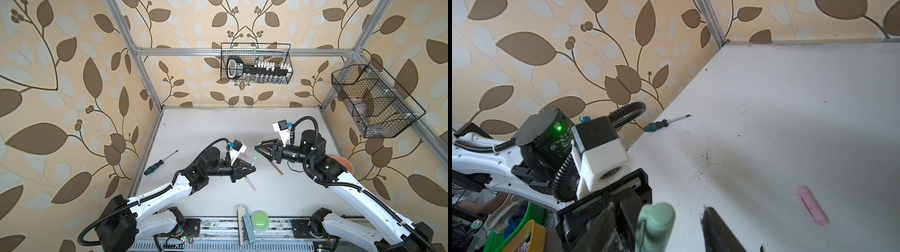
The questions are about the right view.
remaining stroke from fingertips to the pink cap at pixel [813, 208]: 13.0 centimetres
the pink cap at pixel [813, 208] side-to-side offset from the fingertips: right: 26.1 centimetres
